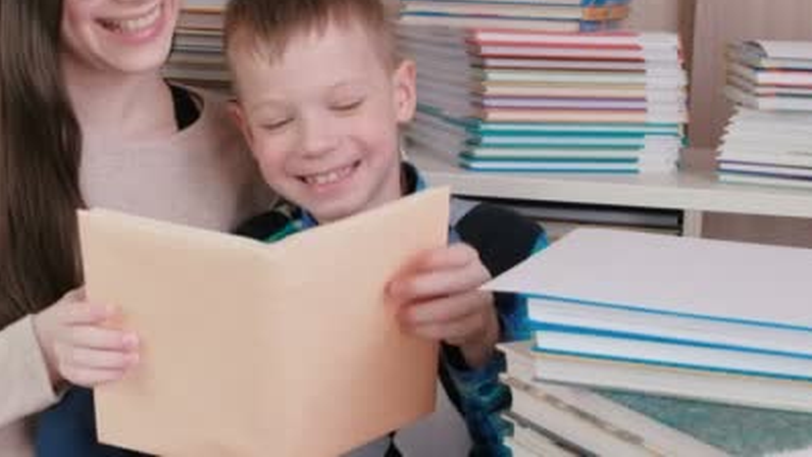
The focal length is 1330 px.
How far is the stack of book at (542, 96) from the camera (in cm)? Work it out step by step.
Edges: (415, 94), (687, 109)
Physical span ~ 35.1 cm
Span in the image = sqrt((687 - 415)**2 + (109 - 94)**2) = 272 px
Depth = focal length * physical span / span in the image = 1330 * 35.1 / 272 = 171.6 cm
